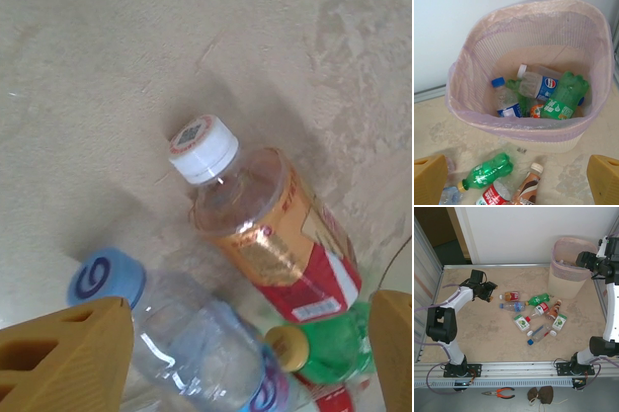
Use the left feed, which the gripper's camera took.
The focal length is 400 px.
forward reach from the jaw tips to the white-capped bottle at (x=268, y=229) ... 8.1 centimeters
